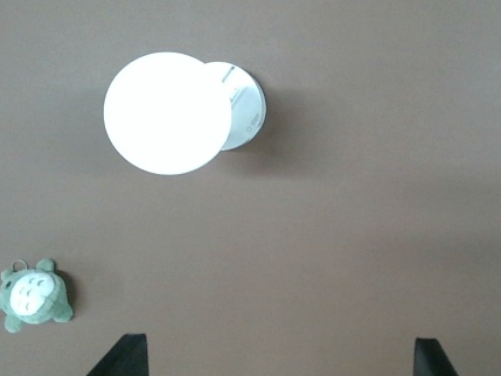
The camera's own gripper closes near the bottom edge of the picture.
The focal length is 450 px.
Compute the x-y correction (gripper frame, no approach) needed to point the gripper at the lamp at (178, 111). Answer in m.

Left by 0.11 meters / up by 0.11 meters.

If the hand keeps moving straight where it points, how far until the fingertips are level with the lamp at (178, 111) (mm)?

264 millimeters.

